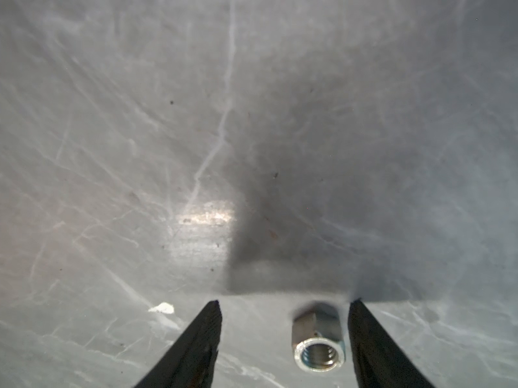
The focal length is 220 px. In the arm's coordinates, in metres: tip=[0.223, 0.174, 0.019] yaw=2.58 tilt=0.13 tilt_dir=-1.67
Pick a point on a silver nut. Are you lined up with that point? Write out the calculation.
Silver nut: at (319, 339)
Going straight down, the gripper lands at: (287, 296)
Gap right in the picture ≈ 0.014 m
Gap up in the picture ≈ -0.011 m
Picture right, in the arm's axes = (cos(yaw), sin(yaw)) = (cos(2.58), sin(2.58)) = (-0.846, 0.533)
Picture up, in the arm's axes = (-sin(yaw), cos(yaw)) = (-0.533, -0.846)
Move = gap right · picture right + gap up · picture up = 0.014 · (-0.846, 0.533) + (-0.011) · (-0.533, -0.846) = (-0.006, 0.017) m
Target = tip + move = (0.223, 0.174) + (-0.006, 0.017) = (0.217, 0.191) m
Length of the move = √((-0.006)² + 0.017²) = 0.018 m
Lined up (within 0.02 m)? 0.018 < 0.02, so yes
